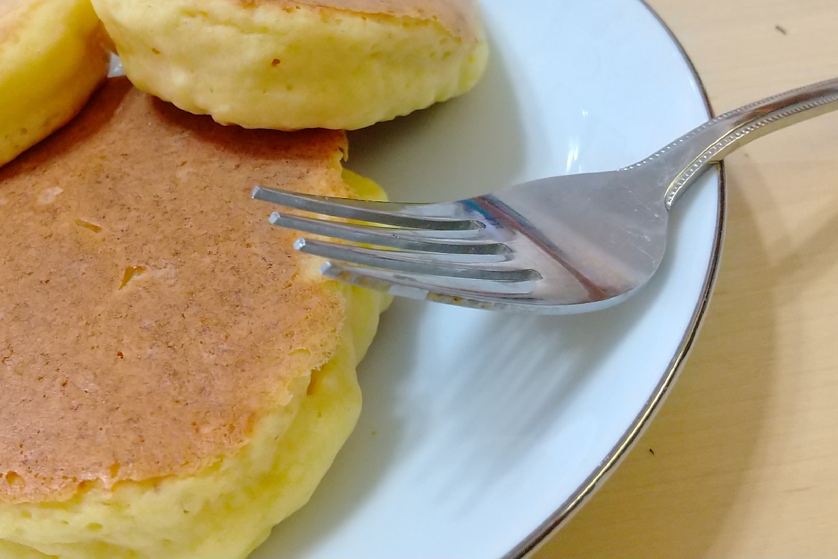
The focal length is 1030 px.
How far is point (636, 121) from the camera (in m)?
0.212
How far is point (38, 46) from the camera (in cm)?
21.2
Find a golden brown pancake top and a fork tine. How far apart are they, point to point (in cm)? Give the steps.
Golden brown pancake top: pixel (74, 309), depth ≈ 18.6 cm
Fork tine: pixel (413, 263), depth ≈ 17.9 cm
Offset in the image plane ≈ 6.1 cm
Depth offset = 18.6 − 17.9 = 0.7 cm
Distance = √(offset in the image plane² + depth offset²) = √(6.1² + 0.7²) = 6.1 cm
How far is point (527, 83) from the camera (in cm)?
23.7
